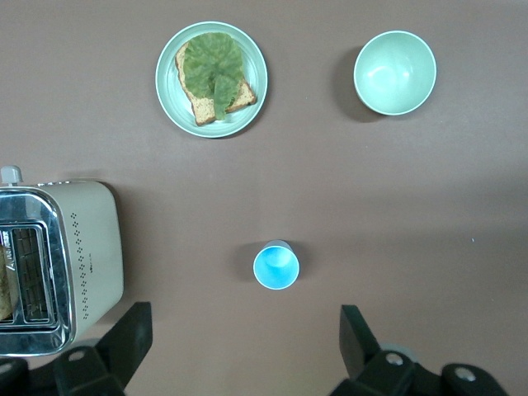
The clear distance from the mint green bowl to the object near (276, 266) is 27.5 centimetres.
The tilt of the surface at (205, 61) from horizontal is 1 deg.
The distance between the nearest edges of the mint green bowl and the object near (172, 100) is 14.6 centimetres.
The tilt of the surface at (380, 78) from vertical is 87 deg.
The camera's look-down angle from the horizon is 83 deg.
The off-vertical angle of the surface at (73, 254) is 4 deg.
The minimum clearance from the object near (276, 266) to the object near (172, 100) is 20.2 centimetres.
